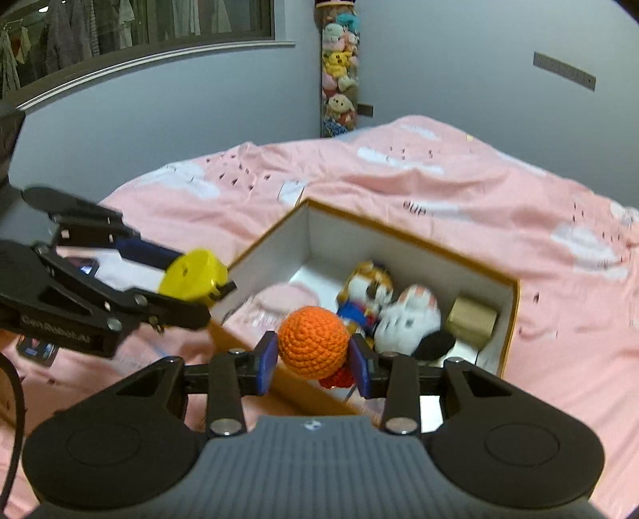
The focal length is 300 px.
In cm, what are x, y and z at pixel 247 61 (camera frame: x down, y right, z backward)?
(-113.4, -38.8, -129.1)

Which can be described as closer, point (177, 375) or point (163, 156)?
point (177, 375)

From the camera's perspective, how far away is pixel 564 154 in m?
1.201

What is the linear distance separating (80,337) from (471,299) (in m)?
0.374

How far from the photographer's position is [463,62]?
1303 mm

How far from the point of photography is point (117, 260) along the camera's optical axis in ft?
1.034

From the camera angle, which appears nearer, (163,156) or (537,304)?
(537,304)

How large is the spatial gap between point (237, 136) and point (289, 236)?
4.468 feet

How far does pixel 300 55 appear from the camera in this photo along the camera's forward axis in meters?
1.545

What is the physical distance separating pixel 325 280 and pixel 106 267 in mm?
301

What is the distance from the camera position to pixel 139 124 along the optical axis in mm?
1017

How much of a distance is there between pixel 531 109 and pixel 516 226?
140.2cm

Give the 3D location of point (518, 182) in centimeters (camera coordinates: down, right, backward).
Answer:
(-18.9, 42.2, -51.1)

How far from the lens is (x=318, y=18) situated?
148.3 cm

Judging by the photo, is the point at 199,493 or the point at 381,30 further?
the point at 381,30

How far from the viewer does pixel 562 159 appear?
1.223 m

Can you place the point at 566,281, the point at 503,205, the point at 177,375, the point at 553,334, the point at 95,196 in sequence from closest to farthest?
the point at 177,375, the point at 553,334, the point at 566,281, the point at 503,205, the point at 95,196

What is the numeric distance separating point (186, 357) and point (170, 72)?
1.310m

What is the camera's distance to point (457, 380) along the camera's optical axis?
0.238 ft

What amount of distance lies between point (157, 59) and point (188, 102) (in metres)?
0.286

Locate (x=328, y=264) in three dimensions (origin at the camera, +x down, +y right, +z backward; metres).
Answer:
(-0.011, 0.014, -0.450)

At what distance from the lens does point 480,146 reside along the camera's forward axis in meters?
0.888

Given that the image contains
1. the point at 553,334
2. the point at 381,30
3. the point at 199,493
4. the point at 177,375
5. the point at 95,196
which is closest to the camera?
the point at 199,493
